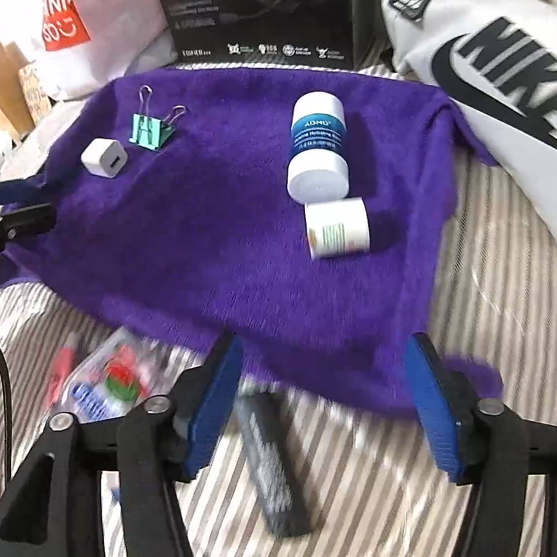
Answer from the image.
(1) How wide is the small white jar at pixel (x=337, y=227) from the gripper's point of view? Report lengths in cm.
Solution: 3.1
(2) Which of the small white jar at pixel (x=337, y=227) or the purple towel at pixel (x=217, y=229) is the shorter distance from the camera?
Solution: small white jar
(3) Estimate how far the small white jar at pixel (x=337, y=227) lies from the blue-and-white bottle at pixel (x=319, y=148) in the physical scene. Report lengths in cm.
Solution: 4.9
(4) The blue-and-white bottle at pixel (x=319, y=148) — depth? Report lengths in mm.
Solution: 188
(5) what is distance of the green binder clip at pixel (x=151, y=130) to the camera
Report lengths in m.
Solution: 0.247
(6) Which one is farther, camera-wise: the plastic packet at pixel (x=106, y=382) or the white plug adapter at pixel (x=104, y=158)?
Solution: white plug adapter
